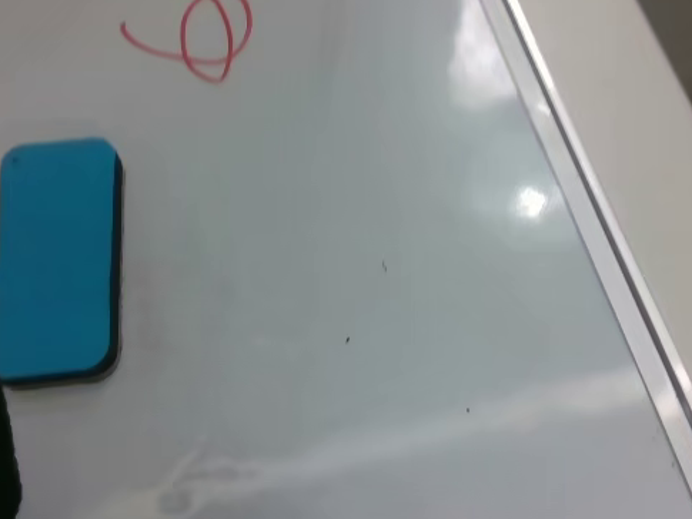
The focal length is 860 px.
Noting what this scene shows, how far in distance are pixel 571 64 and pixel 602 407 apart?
7.09 inches

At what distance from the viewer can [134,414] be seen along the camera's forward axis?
1.155 ft

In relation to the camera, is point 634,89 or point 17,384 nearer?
point 17,384

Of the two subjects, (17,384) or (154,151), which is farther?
(154,151)

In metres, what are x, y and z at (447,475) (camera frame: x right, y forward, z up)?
(0.039, 0.338, -0.084)

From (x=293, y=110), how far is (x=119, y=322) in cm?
13.5

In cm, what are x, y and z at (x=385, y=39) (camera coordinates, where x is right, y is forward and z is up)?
(2.1, 44.6, 11.5)

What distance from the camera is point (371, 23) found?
1.483ft

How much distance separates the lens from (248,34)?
0.45m

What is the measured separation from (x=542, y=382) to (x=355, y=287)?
0.290 feet

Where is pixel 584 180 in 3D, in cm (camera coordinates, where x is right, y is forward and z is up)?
(11.2, 40.4, 3.7)

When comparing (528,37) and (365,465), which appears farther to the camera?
(528,37)

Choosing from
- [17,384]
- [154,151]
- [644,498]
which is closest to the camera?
[17,384]

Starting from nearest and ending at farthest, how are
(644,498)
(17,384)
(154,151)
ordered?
(17,384), (644,498), (154,151)

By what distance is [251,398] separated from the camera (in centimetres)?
35.4

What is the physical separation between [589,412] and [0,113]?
0.31m

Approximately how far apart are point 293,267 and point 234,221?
0.120 feet

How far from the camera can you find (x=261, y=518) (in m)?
0.33

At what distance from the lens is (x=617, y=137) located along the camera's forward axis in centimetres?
41.3

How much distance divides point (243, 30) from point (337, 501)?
0.25 meters

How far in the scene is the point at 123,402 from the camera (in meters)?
0.35

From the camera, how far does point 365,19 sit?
453 millimetres

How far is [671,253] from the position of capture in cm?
38.3
